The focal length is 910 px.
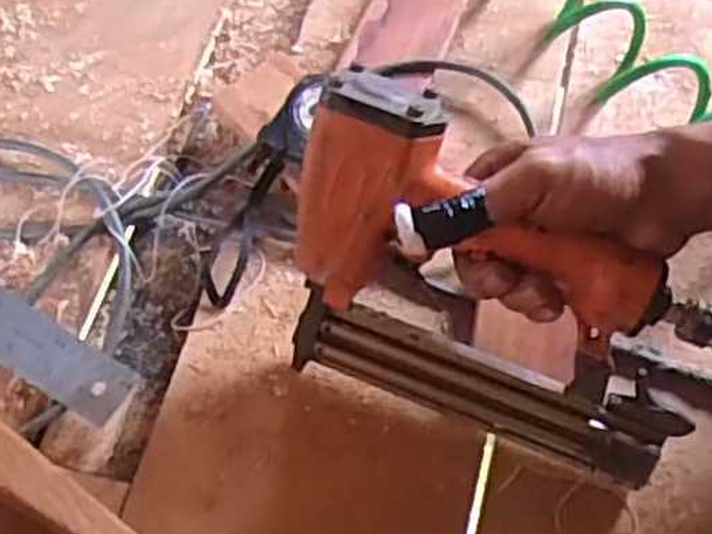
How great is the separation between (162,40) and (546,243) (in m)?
0.335

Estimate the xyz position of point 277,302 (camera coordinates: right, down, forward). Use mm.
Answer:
(-48, 22, 558)

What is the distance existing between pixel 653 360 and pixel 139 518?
0.312 m

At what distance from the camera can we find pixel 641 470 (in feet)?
1.619

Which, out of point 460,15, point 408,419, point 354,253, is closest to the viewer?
point 354,253

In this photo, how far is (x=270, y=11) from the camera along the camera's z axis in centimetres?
67.2

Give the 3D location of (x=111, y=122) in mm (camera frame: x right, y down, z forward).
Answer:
(-165, -97, 610)

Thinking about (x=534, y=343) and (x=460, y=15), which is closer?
(x=534, y=343)

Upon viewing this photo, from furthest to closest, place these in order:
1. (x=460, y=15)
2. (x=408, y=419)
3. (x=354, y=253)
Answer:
(x=460, y=15), (x=408, y=419), (x=354, y=253)

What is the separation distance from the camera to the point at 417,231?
440 mm

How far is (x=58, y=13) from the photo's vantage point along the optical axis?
645 mm

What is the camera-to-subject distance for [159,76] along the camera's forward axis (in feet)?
2.063

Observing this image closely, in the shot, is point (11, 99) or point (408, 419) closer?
point (408, 419)

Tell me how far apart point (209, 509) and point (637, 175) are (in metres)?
0.291

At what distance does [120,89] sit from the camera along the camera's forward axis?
62.0 centimetres

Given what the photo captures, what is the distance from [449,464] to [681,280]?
191 mm

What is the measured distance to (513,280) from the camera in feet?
1.510

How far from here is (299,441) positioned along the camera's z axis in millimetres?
523

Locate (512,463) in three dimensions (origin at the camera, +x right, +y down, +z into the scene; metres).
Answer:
(0.091, 0.114, 0.527)

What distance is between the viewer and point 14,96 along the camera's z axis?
0.613 metres

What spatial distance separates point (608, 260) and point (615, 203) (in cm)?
3.2

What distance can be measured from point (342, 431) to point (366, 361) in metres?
0.046

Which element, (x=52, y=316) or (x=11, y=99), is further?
(x=11, y=99)
